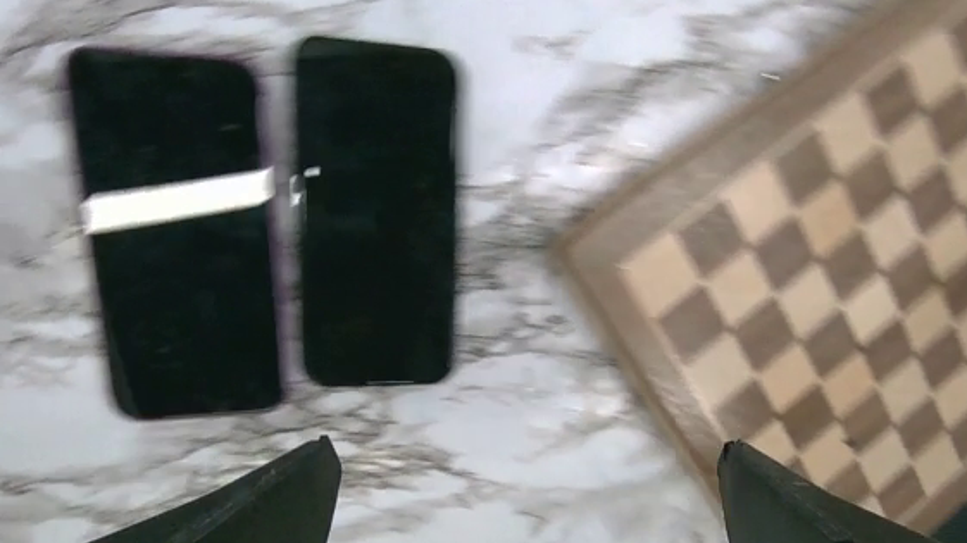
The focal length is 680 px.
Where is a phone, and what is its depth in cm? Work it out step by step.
Location: (373, 185)
Edge pixels: (373, 384), (376, 44)
Span in the image = √((376 - 373)² + (384 - 44)²) = 340 px
Physical span ≈ 14.5 cm
Depth = focal length × physical span / span in the image = 680 × 14.5 / 340 = 29.0 cm
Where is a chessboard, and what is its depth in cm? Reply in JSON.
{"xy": [852, 287], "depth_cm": 36.0}
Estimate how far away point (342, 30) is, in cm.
28.0
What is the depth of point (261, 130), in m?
0.273
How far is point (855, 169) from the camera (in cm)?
34.5
